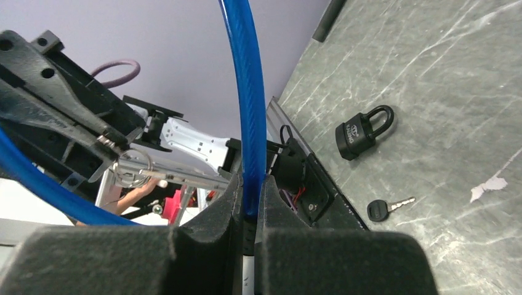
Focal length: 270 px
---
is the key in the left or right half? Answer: right
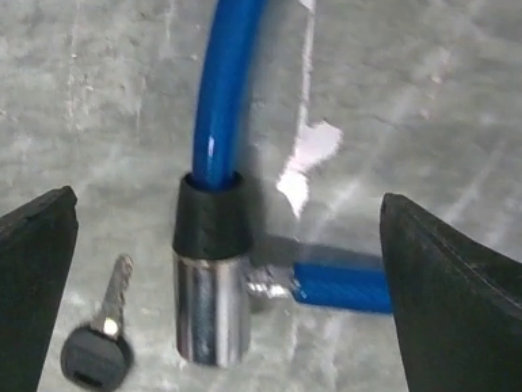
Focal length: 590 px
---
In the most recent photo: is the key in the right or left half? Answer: left
